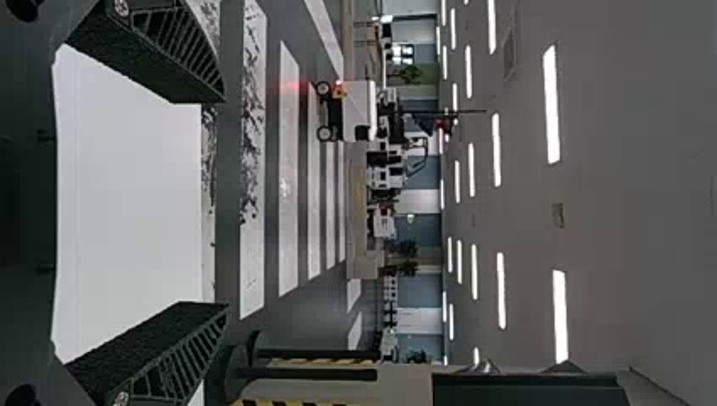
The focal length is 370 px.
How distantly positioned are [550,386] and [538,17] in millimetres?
4440

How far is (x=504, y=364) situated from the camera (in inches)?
232.74

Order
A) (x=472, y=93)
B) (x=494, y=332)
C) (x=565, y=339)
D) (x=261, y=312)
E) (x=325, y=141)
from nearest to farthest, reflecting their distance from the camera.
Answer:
(x=261, y=312) < (x=565, y=339) < (x=325, y=141) < (x=494, y=332) < (x=472, y=93)

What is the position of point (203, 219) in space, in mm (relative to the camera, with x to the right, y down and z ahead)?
(-852, 94, 1945)

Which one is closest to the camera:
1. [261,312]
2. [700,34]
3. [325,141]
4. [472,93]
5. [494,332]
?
[700,34]

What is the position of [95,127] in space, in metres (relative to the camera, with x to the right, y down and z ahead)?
(-0.284, -0.078, 0.384)

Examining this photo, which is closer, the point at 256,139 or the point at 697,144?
the point at 697,144

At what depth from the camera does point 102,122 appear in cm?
39.2

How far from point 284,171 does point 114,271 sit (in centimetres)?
294.1

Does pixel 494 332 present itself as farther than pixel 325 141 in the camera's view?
Yes

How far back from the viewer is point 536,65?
4.452 m

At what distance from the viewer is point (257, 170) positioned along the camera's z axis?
8.809ft

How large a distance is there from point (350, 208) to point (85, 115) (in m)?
6.602

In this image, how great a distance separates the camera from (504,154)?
231.92 inches

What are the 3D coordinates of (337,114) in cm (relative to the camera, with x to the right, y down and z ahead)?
(-33.2, -107.8, 454.1)

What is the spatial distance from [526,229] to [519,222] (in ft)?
0.911

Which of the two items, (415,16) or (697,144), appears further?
(415,16)

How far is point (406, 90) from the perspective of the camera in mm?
13112

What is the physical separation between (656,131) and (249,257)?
9.230ft

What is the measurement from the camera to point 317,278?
4376mm

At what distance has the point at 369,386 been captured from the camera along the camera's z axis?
2.382m

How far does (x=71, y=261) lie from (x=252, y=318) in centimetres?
238.2

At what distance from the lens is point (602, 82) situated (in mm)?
2994
